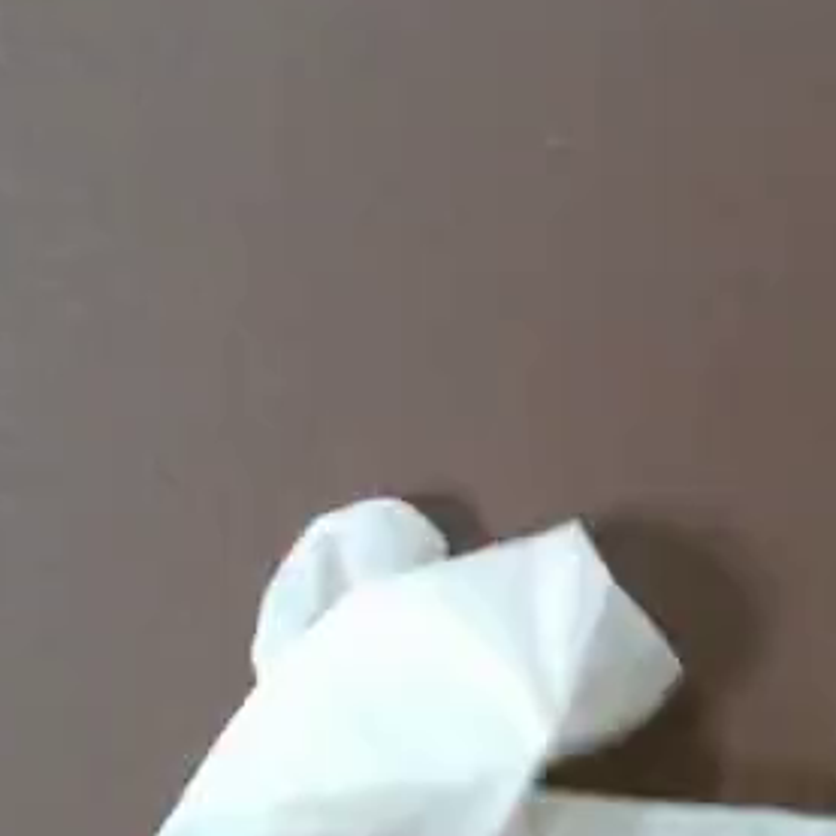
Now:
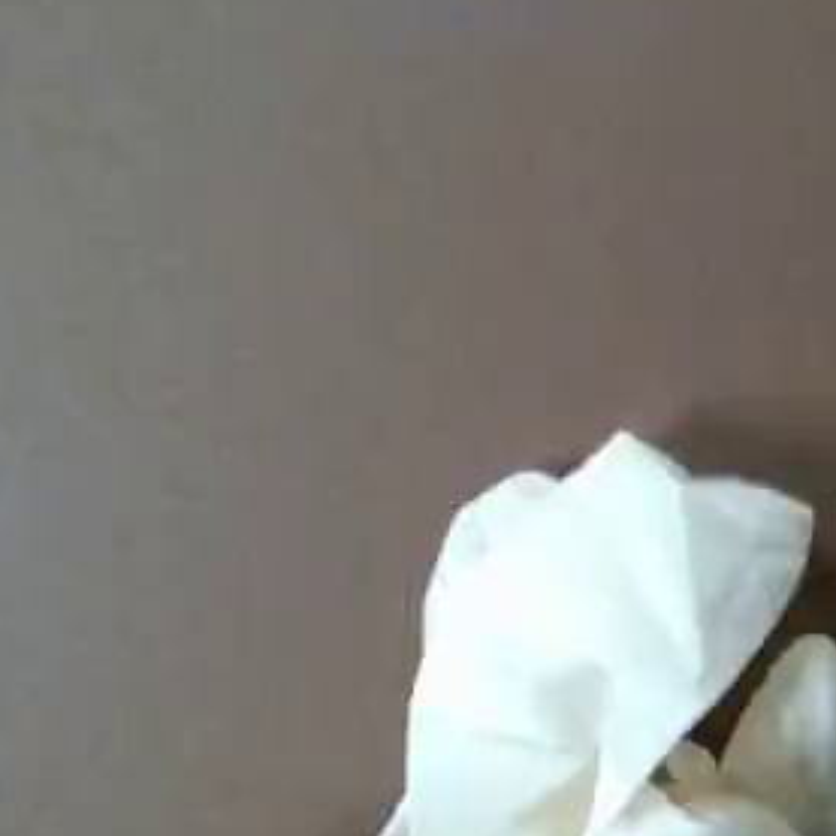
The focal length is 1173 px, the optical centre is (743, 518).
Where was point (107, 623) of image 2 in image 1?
[30, 708]
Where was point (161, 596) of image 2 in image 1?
[86, 684]
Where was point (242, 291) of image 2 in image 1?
[186, 412]
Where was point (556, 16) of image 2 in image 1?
[484, 194]
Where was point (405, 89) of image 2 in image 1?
[347, 246]
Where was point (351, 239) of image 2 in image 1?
[290, 372]
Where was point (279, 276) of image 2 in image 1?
[221, 400]
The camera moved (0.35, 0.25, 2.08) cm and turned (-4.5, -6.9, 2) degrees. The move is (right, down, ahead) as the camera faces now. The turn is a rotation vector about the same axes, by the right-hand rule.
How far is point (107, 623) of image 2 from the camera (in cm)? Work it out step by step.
Same point in image 1: (30, 708)
Lens distortion: small
Corrected for the turn = (30, 708) rotated by (4.5, 6.9, -2) degrees = (222, 626)
Disparity in x = 222 - 107 = 115 px
Pixels from centre = 222 - 743 = -521 px
Depth = (focal length * move right - pixels from centre * move ahead) / disparity = (1173 * 0.35 - (-521) * 2.08) / 115 = (410.55 - (-1083.68)) / 115 = 1494.23 / 115 = 13.0 cm
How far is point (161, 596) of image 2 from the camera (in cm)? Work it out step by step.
Same point in image 1: (86, 684)
Lens distortion: small
Corrected for the turn = (86, 684) rotated by (4.5, 6.9, -2) degrees = (269, 603)
Disparity in x = 269 - 161 = 108 px
Pixels from centre = 269 - 743 = -474 px
Depth = (focal length * move right - pixels from centre * move ahead) / disparity = (1173 * 0.35 - (-474) * 2.08) / 108 = (410.55 - (-985.92)) / 108 = 1396.47 / 108 = 12.9 cm
